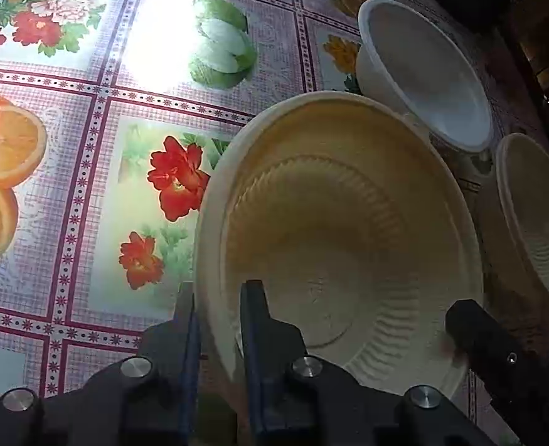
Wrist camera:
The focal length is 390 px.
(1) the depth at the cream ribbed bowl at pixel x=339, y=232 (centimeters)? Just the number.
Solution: 18.6
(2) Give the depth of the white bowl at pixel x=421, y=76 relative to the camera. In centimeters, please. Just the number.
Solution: 28.9
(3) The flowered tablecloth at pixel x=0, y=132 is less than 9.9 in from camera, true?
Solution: yes
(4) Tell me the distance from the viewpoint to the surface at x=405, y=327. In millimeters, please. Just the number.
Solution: 180
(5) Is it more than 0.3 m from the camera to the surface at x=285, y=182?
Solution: no
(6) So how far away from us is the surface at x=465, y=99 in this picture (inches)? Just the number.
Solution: 10.7
